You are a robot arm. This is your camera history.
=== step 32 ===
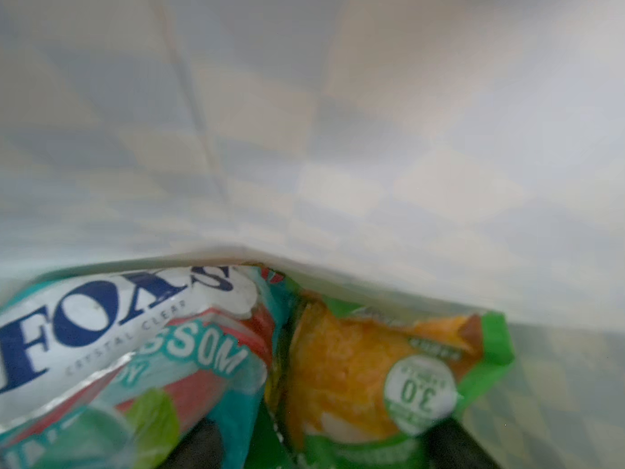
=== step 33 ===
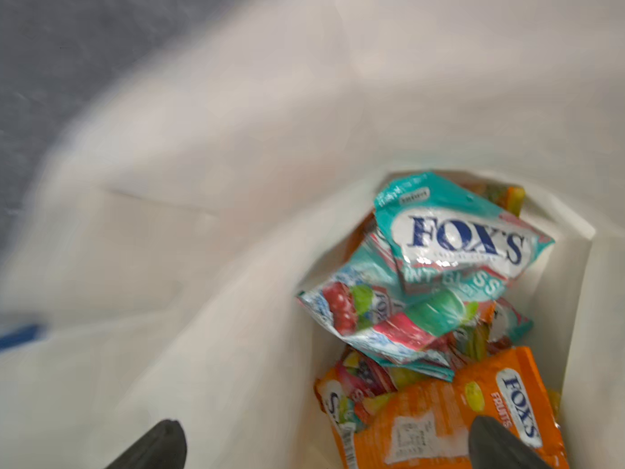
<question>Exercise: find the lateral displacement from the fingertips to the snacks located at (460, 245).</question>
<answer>Something like 0.089 m right.</answer>
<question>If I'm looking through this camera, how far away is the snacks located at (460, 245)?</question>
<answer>0.196 m.</answer>
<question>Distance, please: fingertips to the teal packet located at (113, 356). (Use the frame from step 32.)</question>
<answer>I'd put it at 0.078 m.</answer>
